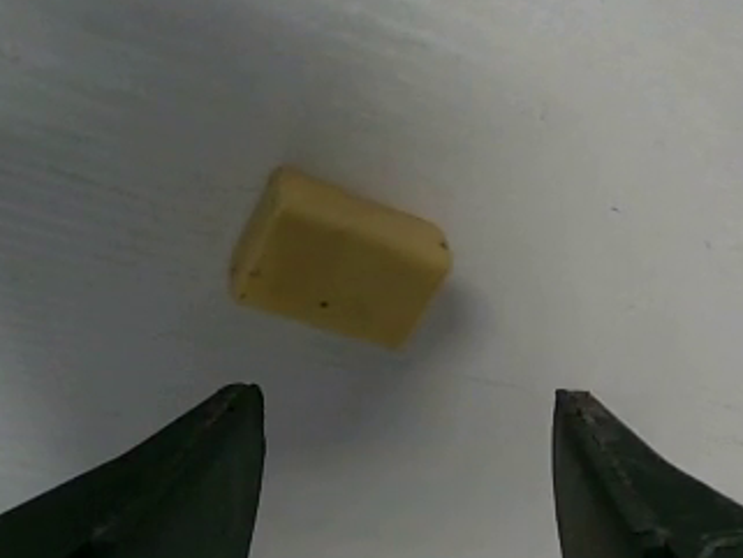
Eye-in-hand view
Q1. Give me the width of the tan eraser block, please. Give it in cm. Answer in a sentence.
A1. The real width of the tan eraser block is roughly 2.3 cm.

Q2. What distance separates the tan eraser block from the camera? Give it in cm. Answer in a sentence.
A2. The distance between the lens and the tan eraser block is 14.9 cm.

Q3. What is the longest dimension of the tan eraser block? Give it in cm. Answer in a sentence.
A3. In the real world, the longest dimension of the tan eraser block is about 3.4 cm.

